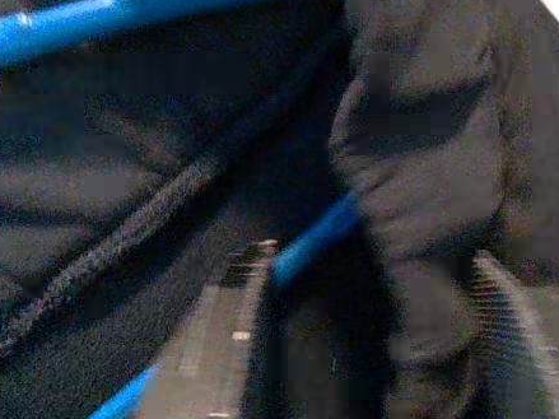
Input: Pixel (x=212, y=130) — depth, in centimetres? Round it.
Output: 10
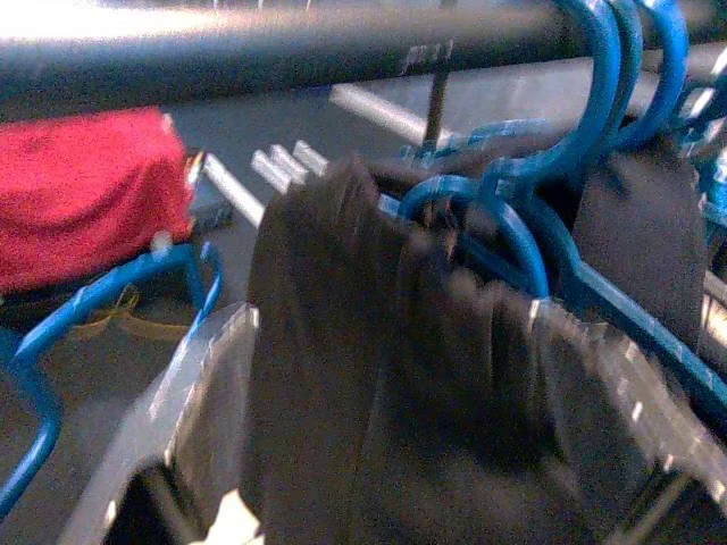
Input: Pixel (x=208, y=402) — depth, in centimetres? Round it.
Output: 8
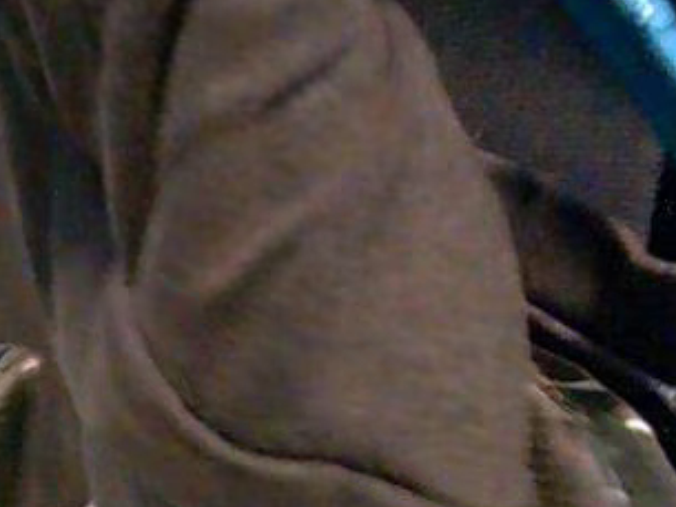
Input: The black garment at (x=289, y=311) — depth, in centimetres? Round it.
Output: 8
